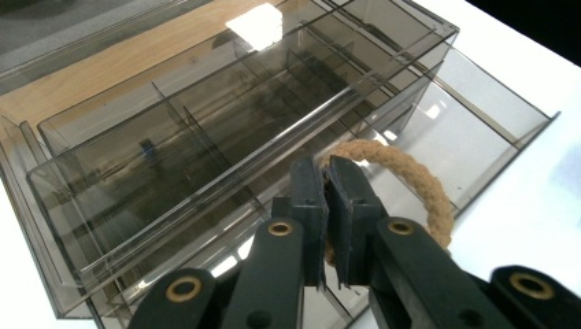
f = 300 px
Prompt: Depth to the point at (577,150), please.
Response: Depth: 25.7cm.

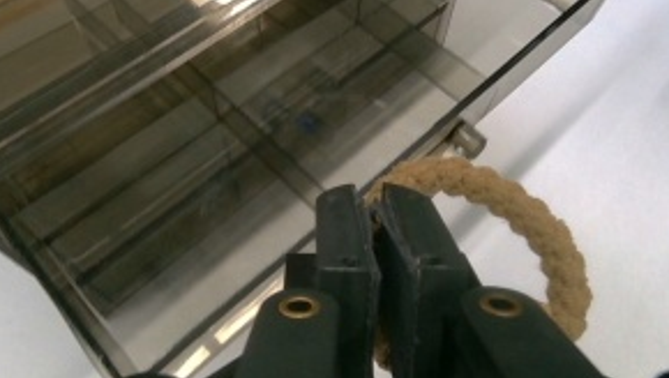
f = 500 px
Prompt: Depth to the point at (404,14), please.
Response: Depth: 24.3cm.

